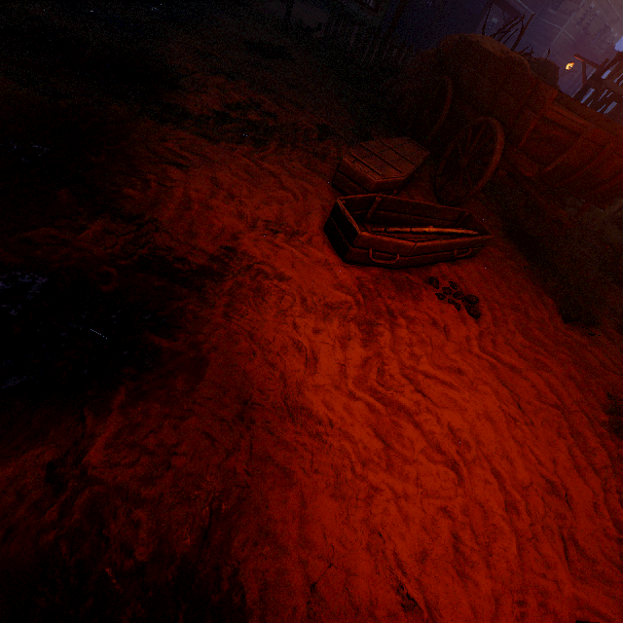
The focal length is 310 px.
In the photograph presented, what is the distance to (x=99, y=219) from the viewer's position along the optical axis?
2.15m

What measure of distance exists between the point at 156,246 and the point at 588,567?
3.41 metres

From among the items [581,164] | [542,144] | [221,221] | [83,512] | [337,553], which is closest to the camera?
[83,512]

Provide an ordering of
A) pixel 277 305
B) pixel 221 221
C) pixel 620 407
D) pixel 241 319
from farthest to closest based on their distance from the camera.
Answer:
1. pixel 620 407
2. pixel 221 221
3. pixel 277 305
4. pixel 241 319

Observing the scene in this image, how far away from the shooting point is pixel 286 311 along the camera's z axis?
2.25 m

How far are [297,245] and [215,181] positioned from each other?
104cm

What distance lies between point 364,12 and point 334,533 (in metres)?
9.86

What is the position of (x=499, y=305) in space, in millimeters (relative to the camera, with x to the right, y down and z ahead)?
(2059, -69, 3404)

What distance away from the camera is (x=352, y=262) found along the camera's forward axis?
9.45 feet

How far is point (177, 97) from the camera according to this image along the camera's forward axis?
3.68 m

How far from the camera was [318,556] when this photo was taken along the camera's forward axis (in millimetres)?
1417

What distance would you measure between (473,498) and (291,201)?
288 cm

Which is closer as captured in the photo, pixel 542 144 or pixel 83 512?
pixel 83 512

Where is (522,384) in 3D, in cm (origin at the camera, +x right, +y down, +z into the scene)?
(181, 63, 268)

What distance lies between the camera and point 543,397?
2689 millimetres

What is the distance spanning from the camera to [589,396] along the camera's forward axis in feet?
9.60

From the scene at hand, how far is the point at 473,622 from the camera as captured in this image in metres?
1.45

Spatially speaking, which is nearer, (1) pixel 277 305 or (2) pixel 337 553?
(2) pixel 337 553

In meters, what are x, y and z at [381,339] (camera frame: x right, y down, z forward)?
(0.53, 0.21, 2.39)

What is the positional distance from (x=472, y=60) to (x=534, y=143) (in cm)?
186

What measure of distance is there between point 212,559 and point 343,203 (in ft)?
8.52

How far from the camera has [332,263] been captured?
279cm

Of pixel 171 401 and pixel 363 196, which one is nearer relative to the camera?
pixel 171 401
